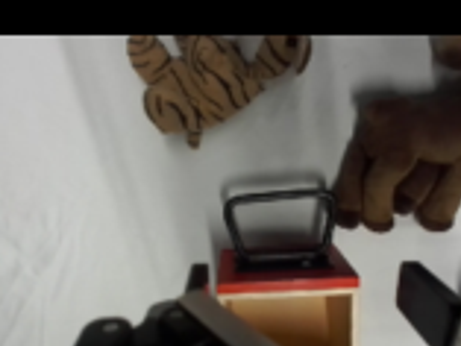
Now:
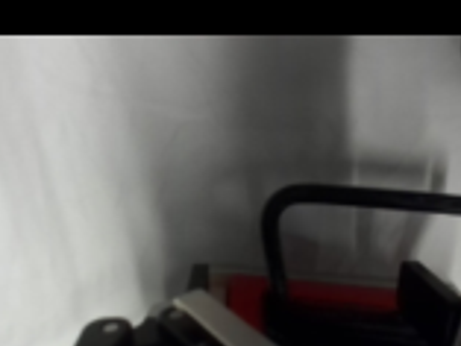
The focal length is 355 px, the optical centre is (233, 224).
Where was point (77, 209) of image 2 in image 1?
[151, 289]
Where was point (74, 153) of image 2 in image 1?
[148, 265]
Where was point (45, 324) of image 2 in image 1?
hidden
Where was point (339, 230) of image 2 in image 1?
hidden
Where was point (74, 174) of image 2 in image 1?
[149, 274]
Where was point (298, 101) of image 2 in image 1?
[251, 234]
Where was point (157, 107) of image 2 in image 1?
[186, 242]
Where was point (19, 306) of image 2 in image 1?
hidden
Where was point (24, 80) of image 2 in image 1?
[125, 236]
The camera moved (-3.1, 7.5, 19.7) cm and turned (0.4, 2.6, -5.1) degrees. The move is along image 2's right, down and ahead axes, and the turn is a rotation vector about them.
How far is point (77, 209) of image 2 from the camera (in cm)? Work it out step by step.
In image 1: (151, 289)
Lens distortion: small
With the camera's turn undone = (151, 289) rotated by (-0.4, -2.6, 5.1) degrees = (128, 284)
Shift in y = 284 − 209 = 75 px
Pixels from centre = 284 − 224 = 60 px
Depth = (focal length × move down − pixels from centre × move ahead) ÷ shift = (355 × 7.5 − 60 × 19.7) ÷ 75 = (2662.5 − 1182) ÷ 75 = 1480.5 ÷ 75 = 19.7 cm
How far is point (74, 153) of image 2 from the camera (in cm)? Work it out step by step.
In image 1: (148, 265)
Lens distortion: small
With the camera's turn undone = (148, 265) rotated by (-0.4, -2.6, 5.1) degrees = (127, 259)
Shift in y = 259 − 153 = 106 px
Pixels from centre = 259 − 224 = 35 px
Depth = (focal length × move down − pixels from centre × move ahead) ÷ shift = (355 × 7.5 − 35 × 19.7) ÷ 106 = (2662.5 − 689.5) ÷ 106 = 1973 ÷ 106 = 18.6 cm
